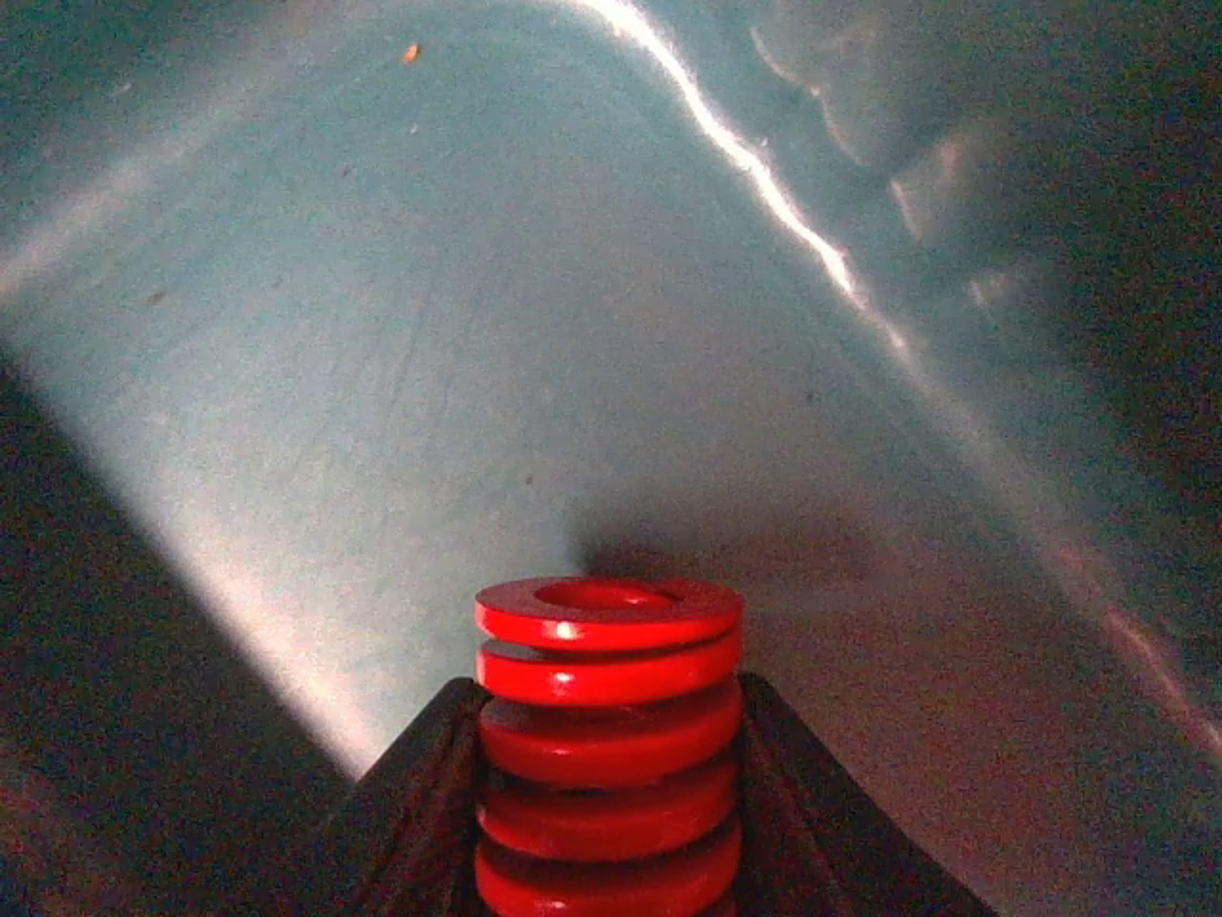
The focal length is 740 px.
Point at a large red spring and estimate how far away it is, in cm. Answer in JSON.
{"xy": [608, 721], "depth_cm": 7.5}
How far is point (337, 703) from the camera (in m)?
0.10
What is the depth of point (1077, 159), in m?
0.07
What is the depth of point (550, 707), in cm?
7.7
